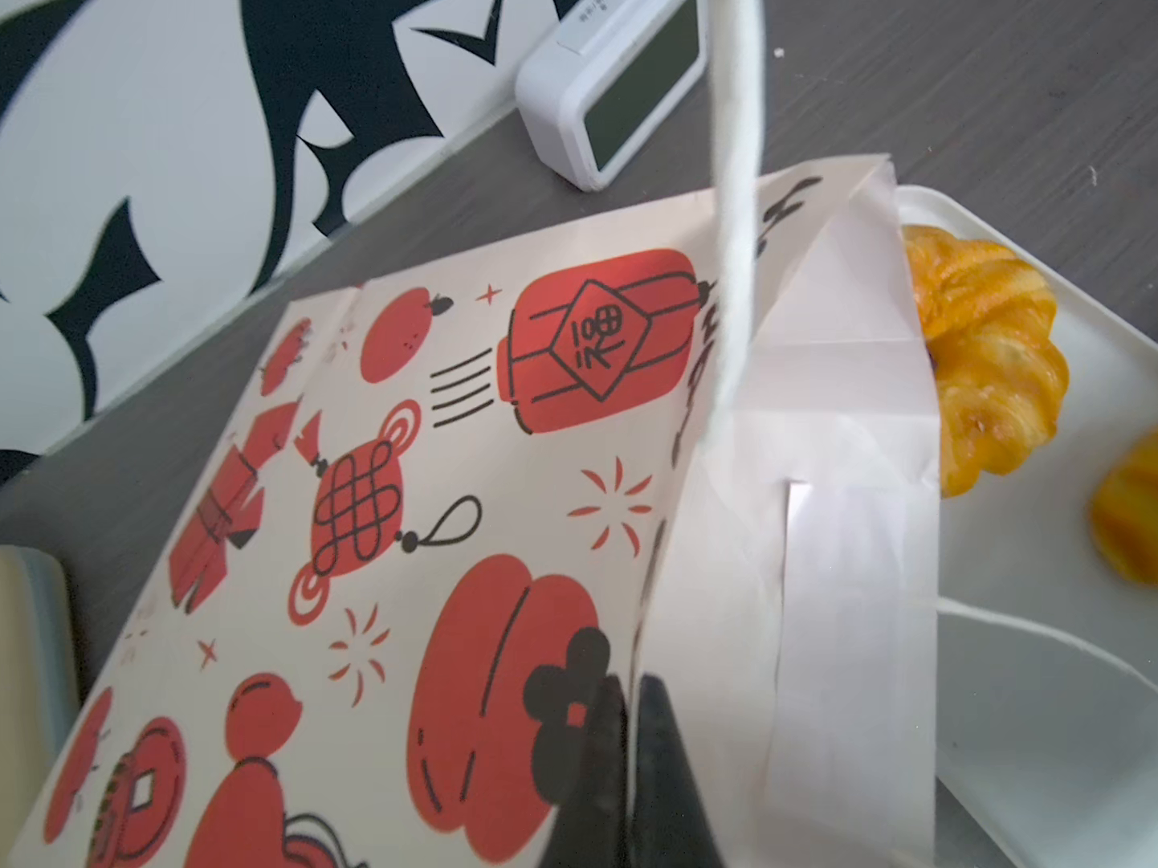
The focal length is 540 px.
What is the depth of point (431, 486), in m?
0.185
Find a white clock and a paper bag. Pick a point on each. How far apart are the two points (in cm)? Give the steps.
White clock: pixel (613, 70), depth ≈ 31.5 cm
Paper bag: pixel (457, 491), depth ≈ 17.8 cm
Gap across the image ≈ 21.5 cm
Depth gap = 31.5 − 17.8 = 13.7 cm
Total distance = √(gap across the image² + depth gap²) = √(21.5² + 13.7²) = 25.5 cm
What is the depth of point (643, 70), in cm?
33.5
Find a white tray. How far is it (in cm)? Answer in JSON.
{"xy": [1127, 819], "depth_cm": 23.1}
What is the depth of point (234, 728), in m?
0.191
